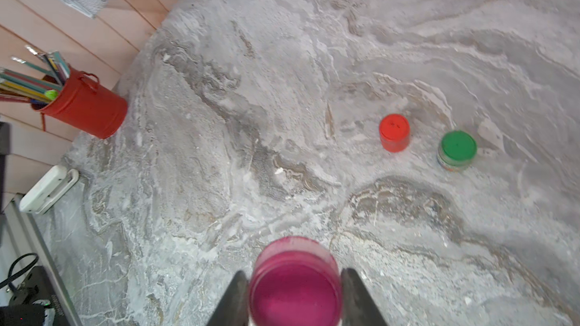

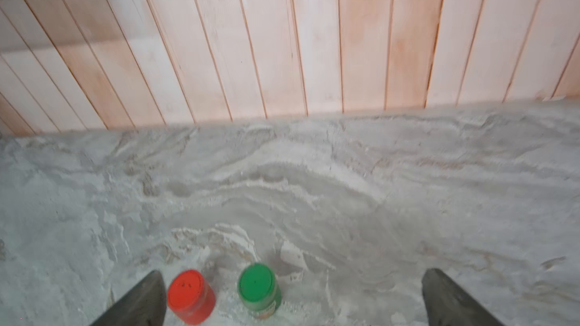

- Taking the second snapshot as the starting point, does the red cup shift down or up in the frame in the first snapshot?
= up
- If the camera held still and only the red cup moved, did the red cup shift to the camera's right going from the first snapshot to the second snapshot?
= no
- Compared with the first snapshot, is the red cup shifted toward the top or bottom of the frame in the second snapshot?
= bottom
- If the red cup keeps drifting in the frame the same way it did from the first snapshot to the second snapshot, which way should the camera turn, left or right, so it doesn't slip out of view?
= left
